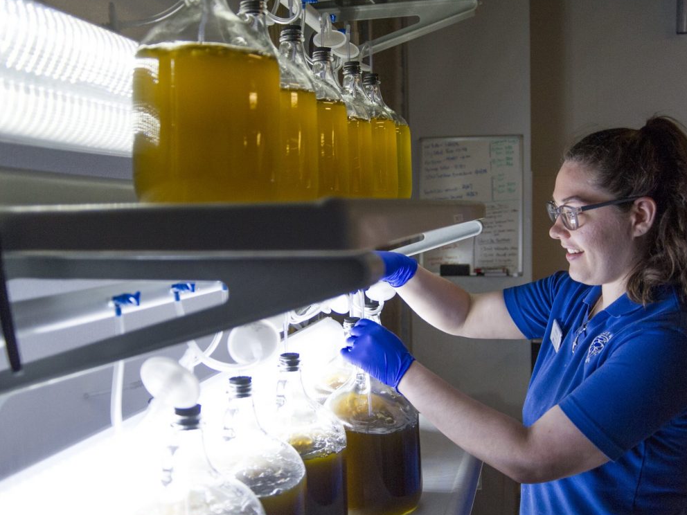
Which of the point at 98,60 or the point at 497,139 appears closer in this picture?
the point at 98,60

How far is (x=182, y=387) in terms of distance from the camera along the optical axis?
666 mm

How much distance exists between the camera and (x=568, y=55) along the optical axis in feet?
11.7

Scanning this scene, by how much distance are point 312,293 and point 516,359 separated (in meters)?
2.91

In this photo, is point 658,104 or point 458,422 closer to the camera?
point 458,422

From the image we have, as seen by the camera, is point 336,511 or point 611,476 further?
point 611,476

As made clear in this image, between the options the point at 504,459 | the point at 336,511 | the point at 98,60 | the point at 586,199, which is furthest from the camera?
the point at 586,199

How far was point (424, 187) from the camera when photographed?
3.42 meters

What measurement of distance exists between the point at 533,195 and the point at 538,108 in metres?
0.50

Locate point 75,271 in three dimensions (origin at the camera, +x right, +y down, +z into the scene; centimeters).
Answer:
(-28, 1, 67)

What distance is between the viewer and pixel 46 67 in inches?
26.1

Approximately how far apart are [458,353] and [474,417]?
6.96ft

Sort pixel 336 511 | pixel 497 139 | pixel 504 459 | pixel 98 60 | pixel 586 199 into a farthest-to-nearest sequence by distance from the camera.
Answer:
pixel 497 139 → pixel 586 199 → pixel 504 459 → pixel 336 511 → pixel 98 60

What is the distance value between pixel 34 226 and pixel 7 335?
0.38 feet

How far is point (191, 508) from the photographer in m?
0.74

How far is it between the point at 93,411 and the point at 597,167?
1232 mm

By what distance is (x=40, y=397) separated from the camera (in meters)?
1.15

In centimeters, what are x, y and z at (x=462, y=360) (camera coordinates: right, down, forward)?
(63, 55, 336)

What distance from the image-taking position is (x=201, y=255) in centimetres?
62

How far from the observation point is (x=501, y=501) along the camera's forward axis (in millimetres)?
3166

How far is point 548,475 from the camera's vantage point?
123 cm

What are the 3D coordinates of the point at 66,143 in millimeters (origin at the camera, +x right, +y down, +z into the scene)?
(-332, -137, 767)

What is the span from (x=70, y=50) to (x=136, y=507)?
523 millimetres
